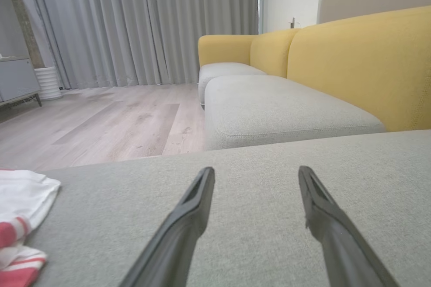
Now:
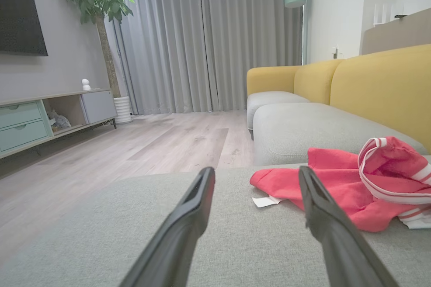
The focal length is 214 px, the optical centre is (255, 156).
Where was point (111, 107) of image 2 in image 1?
[32, 80]
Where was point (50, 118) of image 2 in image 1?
out of view
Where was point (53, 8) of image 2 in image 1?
out of view
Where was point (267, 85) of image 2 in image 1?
[222, 56]
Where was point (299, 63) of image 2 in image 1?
[255, 31]
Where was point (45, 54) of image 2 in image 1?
out of view
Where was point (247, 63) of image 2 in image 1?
[199, 30]
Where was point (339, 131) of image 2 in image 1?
[297, 106]
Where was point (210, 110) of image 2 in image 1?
[158, 83]
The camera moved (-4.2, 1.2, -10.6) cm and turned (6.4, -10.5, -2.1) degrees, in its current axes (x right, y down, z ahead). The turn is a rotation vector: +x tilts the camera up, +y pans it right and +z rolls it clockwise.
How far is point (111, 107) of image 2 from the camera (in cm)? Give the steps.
In image 1: (32, 80)
Lens distortion: too large to triangulate
Estimated depth ≈ 253.5 cm
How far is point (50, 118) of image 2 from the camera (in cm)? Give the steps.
In image 1: out of view, so can't triangulate
Estimated depth ≈ 198.2 cm
